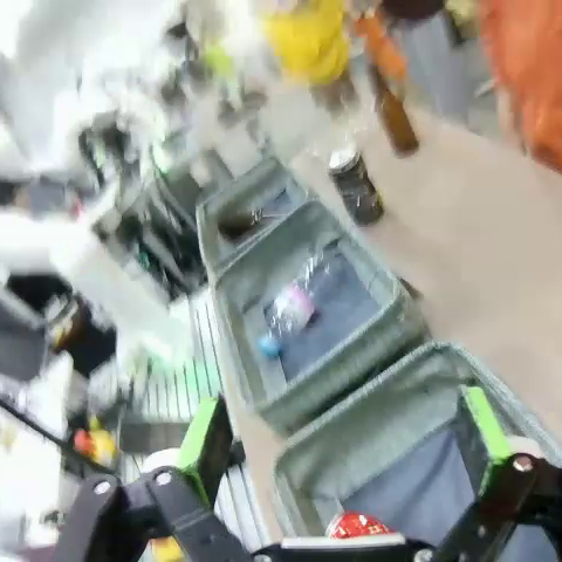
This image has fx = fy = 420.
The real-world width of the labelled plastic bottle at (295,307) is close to 0.06 meters.
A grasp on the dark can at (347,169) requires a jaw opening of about 0.05 meters.
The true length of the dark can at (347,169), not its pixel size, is 0.14 meters.
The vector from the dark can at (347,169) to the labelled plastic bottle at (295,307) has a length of 0.22 meters.
